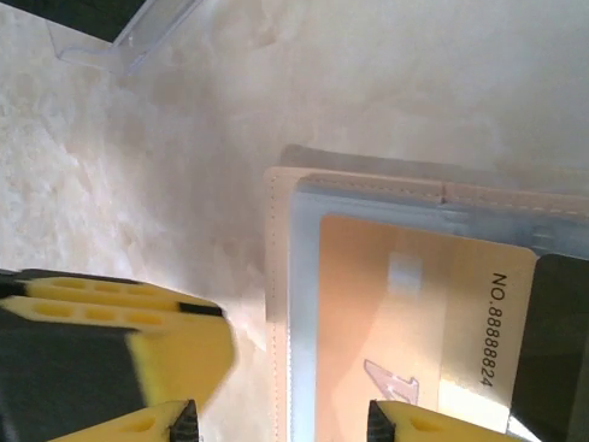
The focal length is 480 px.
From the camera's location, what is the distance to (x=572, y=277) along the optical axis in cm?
8.8

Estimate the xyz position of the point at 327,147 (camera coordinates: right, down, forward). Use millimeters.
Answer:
(9, -21, 139)

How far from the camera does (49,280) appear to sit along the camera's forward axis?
0.148 meters

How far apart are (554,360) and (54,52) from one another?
1.045 feet

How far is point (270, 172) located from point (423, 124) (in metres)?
0.059

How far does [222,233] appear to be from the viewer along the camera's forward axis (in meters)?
0.185

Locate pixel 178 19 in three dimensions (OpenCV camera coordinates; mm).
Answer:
(-45, -79, 188)

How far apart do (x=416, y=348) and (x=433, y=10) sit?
3.11 inches

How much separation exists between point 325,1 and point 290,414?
0.129 meters

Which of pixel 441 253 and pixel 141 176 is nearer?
pixel 441 253

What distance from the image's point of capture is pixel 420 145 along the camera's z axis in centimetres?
11.7

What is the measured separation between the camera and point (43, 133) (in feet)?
1.109

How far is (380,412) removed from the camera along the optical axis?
8.6 cm

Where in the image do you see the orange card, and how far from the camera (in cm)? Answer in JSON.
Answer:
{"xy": [402, 311], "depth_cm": 11.7}

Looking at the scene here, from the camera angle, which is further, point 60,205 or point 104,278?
point 60,205

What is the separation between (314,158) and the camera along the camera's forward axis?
14.3 centimetres

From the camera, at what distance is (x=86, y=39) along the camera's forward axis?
259mm

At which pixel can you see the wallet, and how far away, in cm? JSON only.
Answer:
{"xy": [302, 349], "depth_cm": 14.8}

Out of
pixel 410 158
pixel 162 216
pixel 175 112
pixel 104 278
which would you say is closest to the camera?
pixel 410 158
